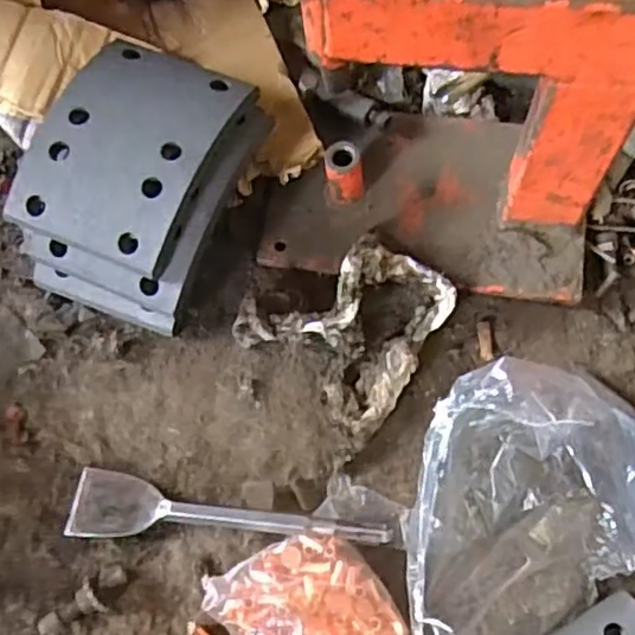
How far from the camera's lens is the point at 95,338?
605 millimetres

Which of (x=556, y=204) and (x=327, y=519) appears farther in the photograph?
(x=556, y=204)

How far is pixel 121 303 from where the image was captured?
58.3 centimetres

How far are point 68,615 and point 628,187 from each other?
56.0 centimetres

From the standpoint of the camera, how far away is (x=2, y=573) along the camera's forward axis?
530mm

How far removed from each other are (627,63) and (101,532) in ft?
1.52

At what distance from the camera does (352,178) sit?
0.58 metres

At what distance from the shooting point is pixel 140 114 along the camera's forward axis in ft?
1.84

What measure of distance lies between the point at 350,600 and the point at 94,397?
25.2 cm

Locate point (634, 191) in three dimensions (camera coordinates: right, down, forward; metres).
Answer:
(0.276, -0.110, 0.637)

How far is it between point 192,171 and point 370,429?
0.23m

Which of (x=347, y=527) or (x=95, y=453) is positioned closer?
(x=347, y=527)

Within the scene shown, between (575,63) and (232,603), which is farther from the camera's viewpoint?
(232,603)

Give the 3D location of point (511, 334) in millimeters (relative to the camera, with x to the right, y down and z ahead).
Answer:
(156, 14, 590)

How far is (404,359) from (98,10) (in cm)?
45.1

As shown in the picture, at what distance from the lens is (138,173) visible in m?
0.55

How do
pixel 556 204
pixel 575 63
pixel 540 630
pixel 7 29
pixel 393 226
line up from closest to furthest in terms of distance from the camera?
pixel 575 63 < pixel 540 630 < pixel 556 204 < pixel 393 226 < pixel 7 29

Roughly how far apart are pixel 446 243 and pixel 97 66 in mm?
318

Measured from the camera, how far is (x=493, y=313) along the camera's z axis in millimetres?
595

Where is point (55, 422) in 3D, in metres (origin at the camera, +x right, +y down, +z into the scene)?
(-0.205, 0.082, 0.571)

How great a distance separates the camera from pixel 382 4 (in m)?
0.40

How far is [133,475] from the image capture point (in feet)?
1.83

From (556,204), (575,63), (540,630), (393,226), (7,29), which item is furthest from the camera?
(7,29)
